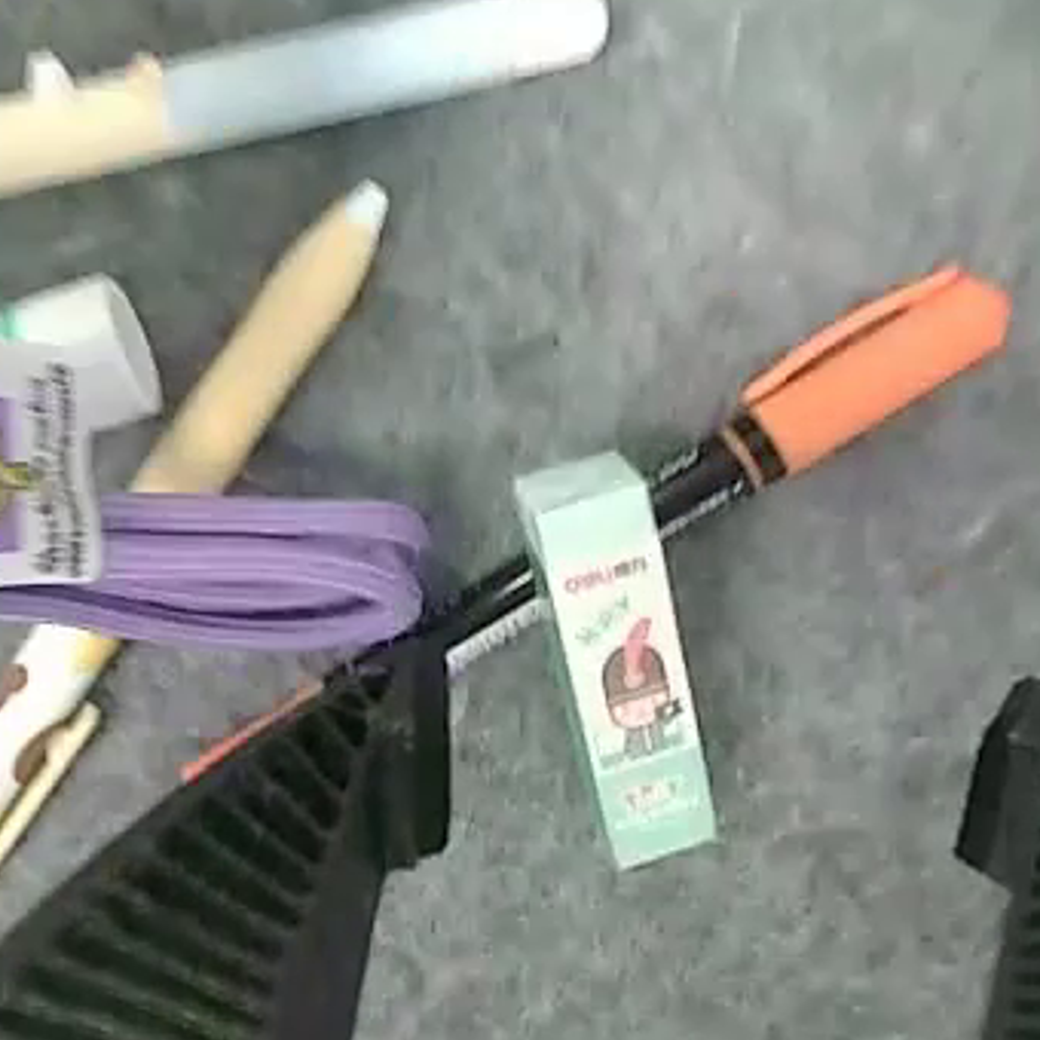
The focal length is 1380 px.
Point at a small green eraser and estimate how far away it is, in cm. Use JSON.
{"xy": [585, 512], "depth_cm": 18.9}
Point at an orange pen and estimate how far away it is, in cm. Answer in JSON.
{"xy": [903, 344], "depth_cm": 21.0}
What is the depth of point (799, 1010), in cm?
22.0
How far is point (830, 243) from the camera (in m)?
0.215
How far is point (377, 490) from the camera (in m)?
0.209
